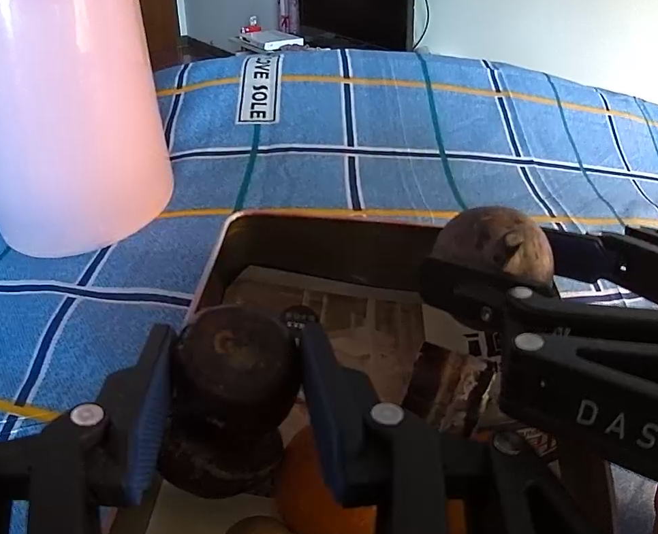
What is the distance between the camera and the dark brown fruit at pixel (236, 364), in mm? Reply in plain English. 104 mm or so.
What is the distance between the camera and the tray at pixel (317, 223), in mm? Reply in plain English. 193 mm or so.
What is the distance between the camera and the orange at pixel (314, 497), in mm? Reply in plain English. 109 mm or so.
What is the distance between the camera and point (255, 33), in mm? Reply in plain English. 2042 mm or so.
